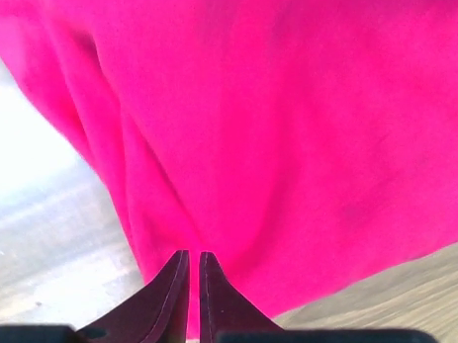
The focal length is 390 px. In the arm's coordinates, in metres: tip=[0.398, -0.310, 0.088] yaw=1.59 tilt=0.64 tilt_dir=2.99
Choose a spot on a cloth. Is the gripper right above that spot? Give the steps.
Cloth: at (312, 127)
Going straight down, the gripper lands at: (187, 233)
Gap right in the picture ~ 0.061 m
Gap up in the picture ~ 0.049 m
Picture right, in the arm's axes = (cos(yaw), sin(yaw)) = (cos(1.59), sin(1.59)) = (-0.019, 1.000)
Picture up, in the arm's axes = (-sin(yaw), cos(yaw)) = (-1.000, -0.019)
Move = gap right * picture right + gap up * picture up = 0.061 * (-0.019, 1.000) + 0.049 * (-1.000, -0.019) = (-0.050, 0.060) m
New position = tip + move = (0.398, -0.310) + (-0.050, 0.060) = (0.348, -0.250) m
Length of the move = sqrt((-0.050)**2 + 0.060**2) = 0.078 m
Lined up (within 0.02 m)? 0.078 >= 0.02, so no
